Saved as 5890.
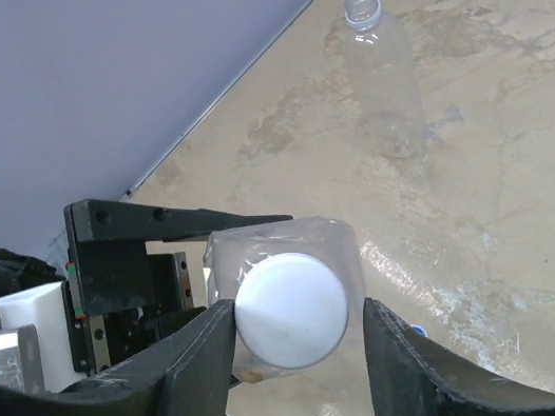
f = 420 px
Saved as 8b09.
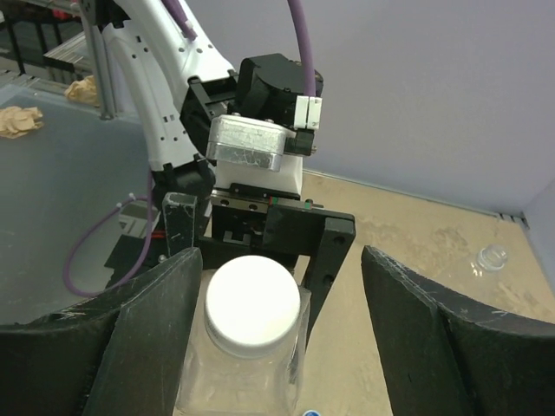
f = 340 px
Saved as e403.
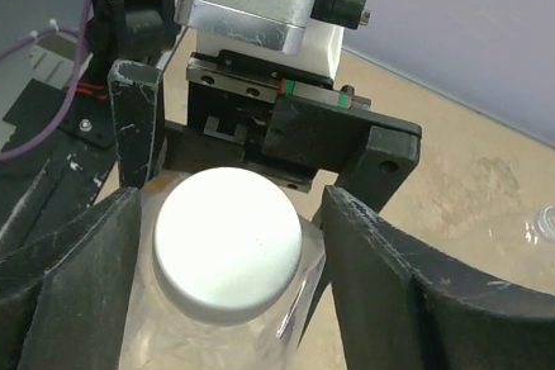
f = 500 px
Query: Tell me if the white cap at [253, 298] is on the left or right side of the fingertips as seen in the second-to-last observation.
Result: Left.
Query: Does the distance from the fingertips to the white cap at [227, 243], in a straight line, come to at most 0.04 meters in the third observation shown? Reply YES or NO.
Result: YES.
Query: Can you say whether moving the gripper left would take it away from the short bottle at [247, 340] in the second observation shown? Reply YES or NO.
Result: NO.
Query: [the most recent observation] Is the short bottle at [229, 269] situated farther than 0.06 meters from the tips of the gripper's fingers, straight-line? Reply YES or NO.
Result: NO.
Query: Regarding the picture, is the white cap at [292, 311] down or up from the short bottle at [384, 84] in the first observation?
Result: Down.
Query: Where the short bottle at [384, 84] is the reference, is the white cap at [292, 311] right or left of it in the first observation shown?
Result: Left.
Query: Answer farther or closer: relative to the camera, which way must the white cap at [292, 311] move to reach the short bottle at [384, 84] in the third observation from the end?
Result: Farther.
